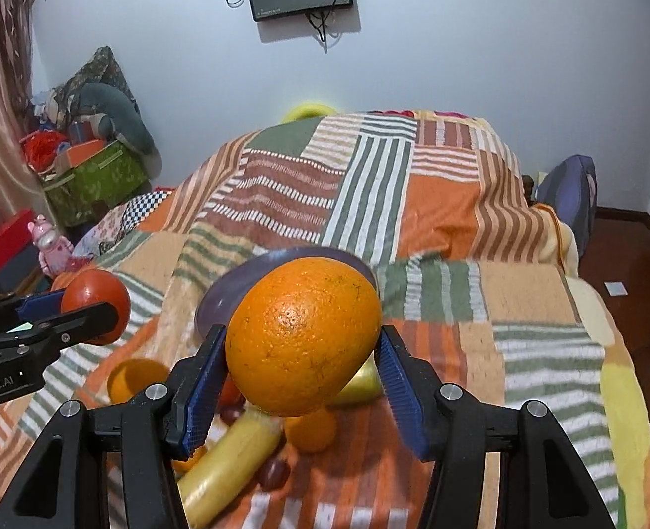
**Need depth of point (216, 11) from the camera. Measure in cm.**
91.1 cm

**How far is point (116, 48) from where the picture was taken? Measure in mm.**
994 mm

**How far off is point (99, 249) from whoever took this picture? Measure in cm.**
79.5 cm

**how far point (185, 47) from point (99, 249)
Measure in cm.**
97.0 cm

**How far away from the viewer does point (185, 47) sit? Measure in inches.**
40.2 in

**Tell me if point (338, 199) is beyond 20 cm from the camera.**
yes

